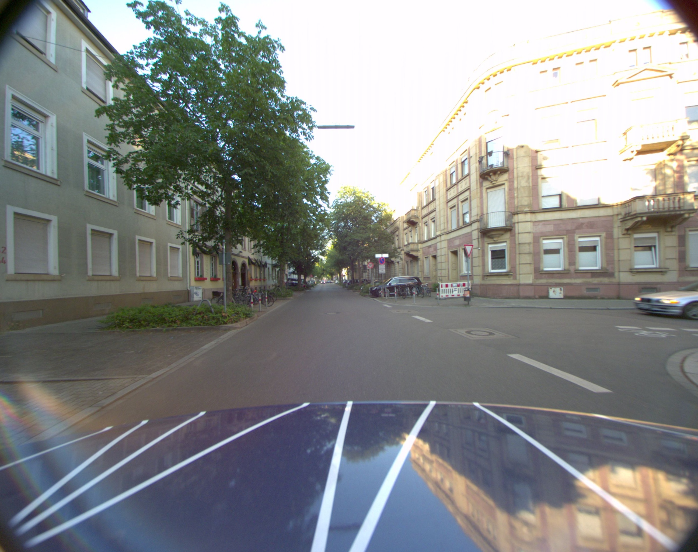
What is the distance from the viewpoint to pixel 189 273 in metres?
17.3

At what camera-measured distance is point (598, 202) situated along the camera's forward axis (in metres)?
13.5

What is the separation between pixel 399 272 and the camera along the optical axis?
3504cm

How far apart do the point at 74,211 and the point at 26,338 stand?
16.4 ft

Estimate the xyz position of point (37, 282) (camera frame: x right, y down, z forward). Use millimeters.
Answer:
(-10430, 128, 8177)

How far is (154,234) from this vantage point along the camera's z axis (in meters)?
13.9

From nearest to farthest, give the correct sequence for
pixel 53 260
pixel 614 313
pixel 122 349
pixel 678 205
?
pixel 122 349
pixel 53 260
pixel 614 313
pixel 678 205

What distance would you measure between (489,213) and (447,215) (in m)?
5.14

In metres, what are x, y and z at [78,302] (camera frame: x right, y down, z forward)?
(-10.54, 0.91, 9.50)

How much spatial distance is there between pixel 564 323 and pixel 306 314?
10069 millimetres

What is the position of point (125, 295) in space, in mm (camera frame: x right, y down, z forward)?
(-10797, 791, 11763)

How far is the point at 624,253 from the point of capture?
13026mm

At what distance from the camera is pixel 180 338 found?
7469mm

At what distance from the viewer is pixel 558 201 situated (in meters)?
14.2

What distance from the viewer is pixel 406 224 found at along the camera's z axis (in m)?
27.7

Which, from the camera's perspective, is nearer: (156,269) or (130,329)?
(130,329)

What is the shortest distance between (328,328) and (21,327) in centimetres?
956

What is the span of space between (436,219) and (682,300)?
52.6ft

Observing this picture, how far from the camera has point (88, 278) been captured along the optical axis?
9.96 metres

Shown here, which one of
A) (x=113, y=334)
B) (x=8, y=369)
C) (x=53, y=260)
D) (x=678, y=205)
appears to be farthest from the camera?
(x=678, y=205)

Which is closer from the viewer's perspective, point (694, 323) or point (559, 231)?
point (694, 323)

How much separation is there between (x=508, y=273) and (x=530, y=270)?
111 centimetres

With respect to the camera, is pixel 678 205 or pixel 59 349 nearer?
pixel 59 349
